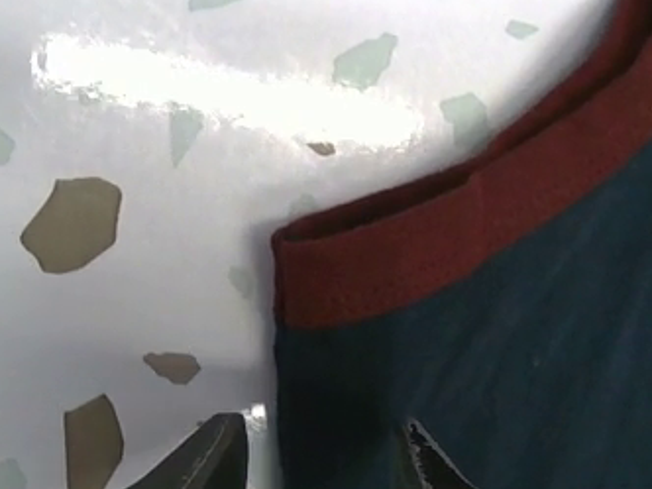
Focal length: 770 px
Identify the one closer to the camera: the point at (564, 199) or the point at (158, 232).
the point at (158, 232)
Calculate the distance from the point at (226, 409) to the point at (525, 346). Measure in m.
0.070 metres
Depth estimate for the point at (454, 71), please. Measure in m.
0.163 metres
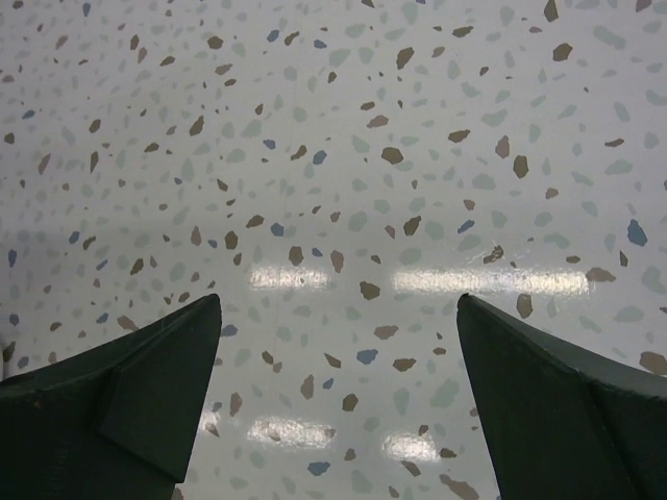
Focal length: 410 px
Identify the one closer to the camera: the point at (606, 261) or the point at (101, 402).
the point at (101, 402)
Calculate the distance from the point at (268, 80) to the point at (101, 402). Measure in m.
0.416 metres
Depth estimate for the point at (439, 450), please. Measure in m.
0.326 metres
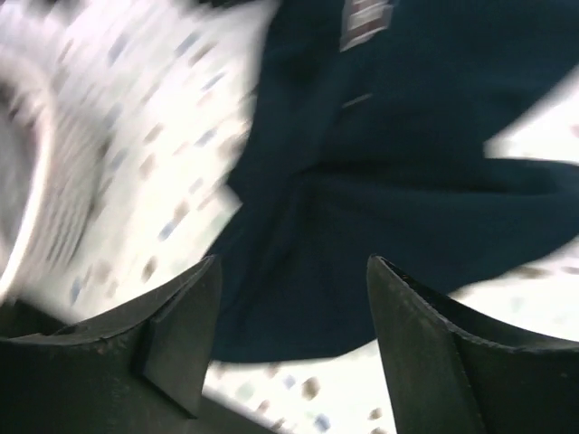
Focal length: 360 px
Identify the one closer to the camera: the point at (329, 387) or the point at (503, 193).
the point at (503, 193)
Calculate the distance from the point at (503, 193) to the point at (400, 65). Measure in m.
0.135 metres
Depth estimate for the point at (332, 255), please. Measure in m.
0.318 metres
